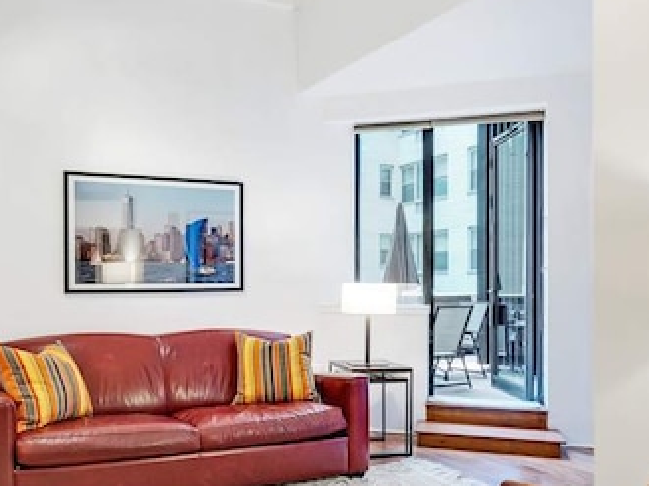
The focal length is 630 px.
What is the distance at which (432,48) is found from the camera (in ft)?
14.9

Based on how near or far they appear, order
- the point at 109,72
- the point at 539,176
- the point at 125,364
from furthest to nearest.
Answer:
the point at 539,176 → the point at 109,72 → the point at 125,364

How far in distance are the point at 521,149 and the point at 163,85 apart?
2.99 meters

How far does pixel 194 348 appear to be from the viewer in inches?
168

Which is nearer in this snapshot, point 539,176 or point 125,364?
point 125,364

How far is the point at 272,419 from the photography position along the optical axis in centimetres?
373

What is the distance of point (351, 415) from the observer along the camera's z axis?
4048mm

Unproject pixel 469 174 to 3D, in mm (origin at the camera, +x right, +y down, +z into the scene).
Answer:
(1217, -565, 5873)

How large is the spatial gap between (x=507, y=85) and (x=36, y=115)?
3600 millimetres

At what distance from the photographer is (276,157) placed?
17.5 ft

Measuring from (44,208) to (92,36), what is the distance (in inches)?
52.1

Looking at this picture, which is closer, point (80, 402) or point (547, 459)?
point (80, 402)

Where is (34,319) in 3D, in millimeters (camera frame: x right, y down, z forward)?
(-2042, 530, 4178)

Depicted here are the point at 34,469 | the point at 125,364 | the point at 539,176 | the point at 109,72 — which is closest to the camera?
the point at 34,469

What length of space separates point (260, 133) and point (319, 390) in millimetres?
2216

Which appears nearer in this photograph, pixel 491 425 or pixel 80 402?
pixel 80 402

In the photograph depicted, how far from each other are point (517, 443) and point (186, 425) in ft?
8.64

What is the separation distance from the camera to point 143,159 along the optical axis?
4.72 m

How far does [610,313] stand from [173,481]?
91.1 inches

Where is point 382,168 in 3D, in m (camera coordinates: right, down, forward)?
(0.48, -0.64, 5.88)

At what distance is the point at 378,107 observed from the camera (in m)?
5.52

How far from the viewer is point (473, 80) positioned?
5325mm

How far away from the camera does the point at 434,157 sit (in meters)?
5.74
